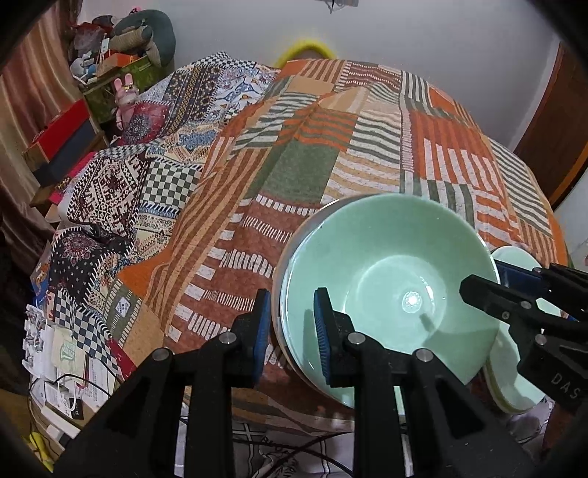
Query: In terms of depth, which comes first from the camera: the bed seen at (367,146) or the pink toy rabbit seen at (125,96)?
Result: Closer: the bed
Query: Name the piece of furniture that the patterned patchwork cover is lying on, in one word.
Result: Bed
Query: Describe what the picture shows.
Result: A black gripper reaches towards a pale green bowl in front of a bed with a patchwork cover, with assorted belongings piled along the left side of the room.
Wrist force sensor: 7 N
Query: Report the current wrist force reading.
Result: 7 N
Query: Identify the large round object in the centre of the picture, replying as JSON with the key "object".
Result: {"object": "pale green bowl"}
